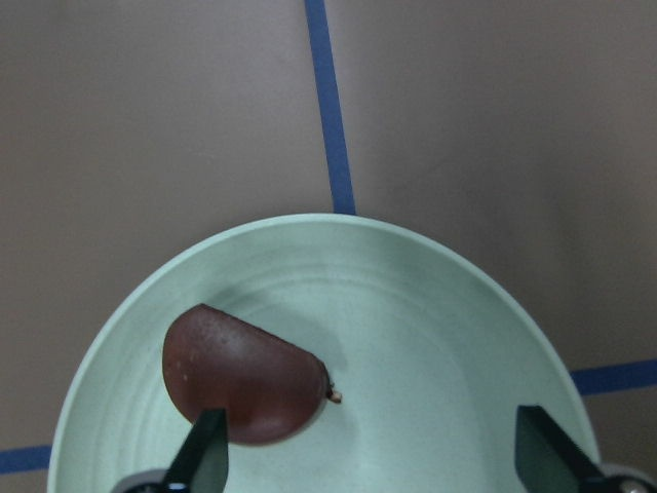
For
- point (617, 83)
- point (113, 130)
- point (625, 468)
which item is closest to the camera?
point (625, 468)

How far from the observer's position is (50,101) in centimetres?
24.6

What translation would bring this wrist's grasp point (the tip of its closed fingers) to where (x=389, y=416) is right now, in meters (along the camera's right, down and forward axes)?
(0.011, 0.011, 0.032)

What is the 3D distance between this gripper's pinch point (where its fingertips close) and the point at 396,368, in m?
0.039

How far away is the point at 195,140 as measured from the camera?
23.3 cm

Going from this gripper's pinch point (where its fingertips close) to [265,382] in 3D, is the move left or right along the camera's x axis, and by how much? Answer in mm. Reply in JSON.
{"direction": "left", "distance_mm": 35}

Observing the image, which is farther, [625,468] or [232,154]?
[232,154]

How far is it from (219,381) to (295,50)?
16.4cm

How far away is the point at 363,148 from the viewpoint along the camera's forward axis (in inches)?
8.75

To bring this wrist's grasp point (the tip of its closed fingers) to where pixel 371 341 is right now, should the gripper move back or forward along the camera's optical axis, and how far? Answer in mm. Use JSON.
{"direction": "forward", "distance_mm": 39}

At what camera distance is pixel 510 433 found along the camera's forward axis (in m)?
0.181

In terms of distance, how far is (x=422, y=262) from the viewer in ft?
0.616

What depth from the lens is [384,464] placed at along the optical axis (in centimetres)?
18.9

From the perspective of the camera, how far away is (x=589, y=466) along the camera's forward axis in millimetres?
111

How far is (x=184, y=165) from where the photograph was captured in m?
0.230

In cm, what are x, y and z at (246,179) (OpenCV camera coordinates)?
(-4.1, -3.2, 22.5)

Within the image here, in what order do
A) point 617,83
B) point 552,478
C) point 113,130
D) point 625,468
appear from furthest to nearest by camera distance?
point 113,130
point 617,83
point 625,468
point 552,478

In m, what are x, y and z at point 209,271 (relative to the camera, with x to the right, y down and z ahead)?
(-0.051, 0.011, 0.198)

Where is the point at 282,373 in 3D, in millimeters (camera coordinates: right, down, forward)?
(-17, 44, 164)

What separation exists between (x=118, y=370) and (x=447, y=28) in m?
0.216

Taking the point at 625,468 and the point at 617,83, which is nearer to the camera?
the point at 625,468

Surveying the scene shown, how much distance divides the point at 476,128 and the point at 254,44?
0.389 feet

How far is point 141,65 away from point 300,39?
0.083m

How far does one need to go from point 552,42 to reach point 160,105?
0.193m

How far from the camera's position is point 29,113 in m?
0.245

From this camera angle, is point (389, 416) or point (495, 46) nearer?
point (389, 416)

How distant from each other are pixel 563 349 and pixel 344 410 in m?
0.093
